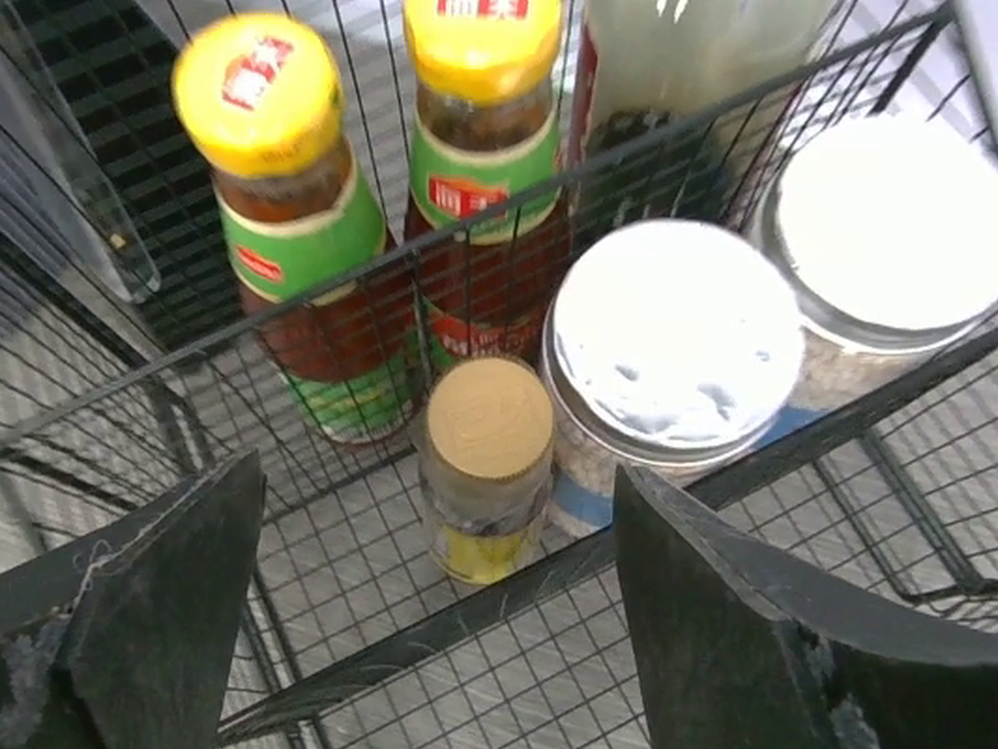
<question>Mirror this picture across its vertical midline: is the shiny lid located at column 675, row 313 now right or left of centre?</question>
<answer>left</answer>
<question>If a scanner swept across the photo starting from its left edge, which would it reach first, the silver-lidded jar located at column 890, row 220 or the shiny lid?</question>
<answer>the shiny lid</answer>
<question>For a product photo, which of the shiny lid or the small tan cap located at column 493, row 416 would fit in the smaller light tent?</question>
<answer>the small tan cap</answer>
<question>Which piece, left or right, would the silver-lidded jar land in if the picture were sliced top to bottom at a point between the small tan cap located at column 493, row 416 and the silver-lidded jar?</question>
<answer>right</answer>
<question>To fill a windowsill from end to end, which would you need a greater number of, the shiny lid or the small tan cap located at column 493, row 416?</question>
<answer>the small tan cap</answer>
